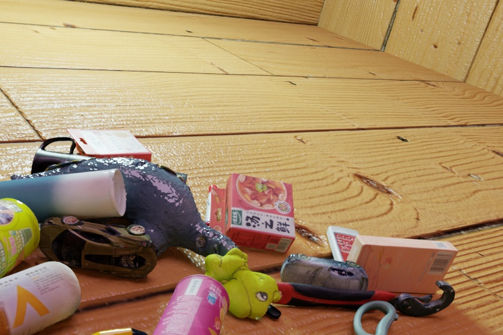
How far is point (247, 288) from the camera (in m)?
0.713
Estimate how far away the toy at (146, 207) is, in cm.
81.7
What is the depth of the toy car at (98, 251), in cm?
73.1
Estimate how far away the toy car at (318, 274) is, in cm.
78.6
